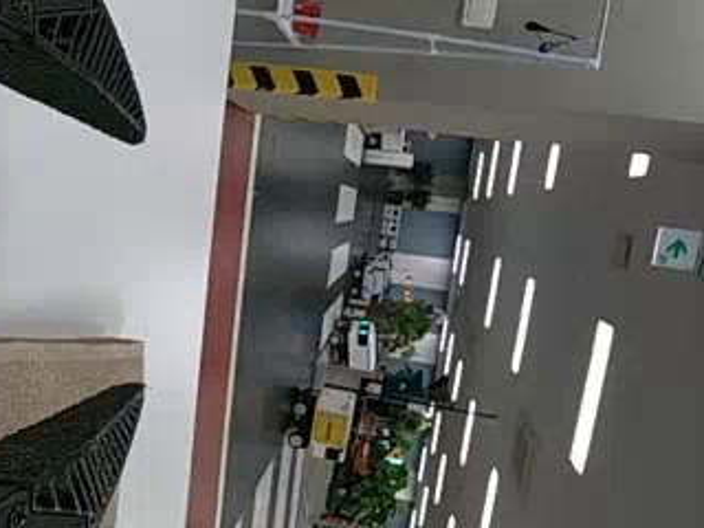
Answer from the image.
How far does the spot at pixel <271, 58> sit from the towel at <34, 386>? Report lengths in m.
1.959 m.
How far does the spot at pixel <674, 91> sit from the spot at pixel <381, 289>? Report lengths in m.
8.119 m.
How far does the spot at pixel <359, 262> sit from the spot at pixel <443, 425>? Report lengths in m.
4.233 m.
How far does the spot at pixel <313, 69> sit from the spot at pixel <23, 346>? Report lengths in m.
1.928 m.
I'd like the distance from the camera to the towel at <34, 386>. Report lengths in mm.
255 mm.
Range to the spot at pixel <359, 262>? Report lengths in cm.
1029.5 cm.
